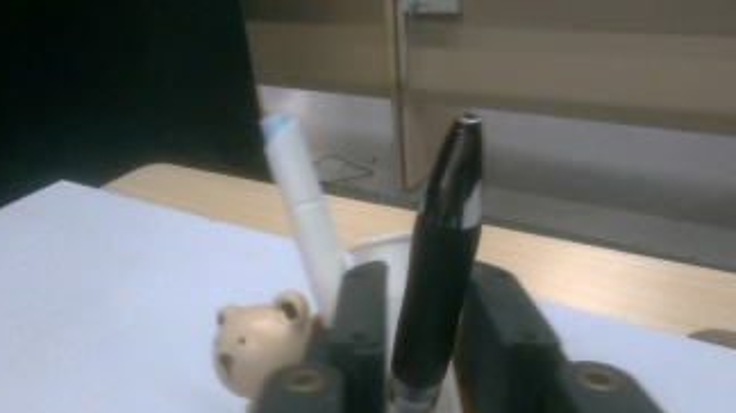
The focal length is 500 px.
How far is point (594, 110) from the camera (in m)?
1.368
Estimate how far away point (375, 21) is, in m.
1.461
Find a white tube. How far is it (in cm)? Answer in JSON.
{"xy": [287, 148], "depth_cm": 13.9}
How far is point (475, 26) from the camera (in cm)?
136.9
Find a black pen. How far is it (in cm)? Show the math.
Position in the image: (446, 230)
Opposite edges: (405, 294), (463, 306)
Size in the image = √((463 - 405)² + (306 - 294)²) = 59 px
True size ≈ 1.0 cm
Distance from the camera = focal length × true size / size in the image = 500 × 1.0 / 59 = 8.5 cm
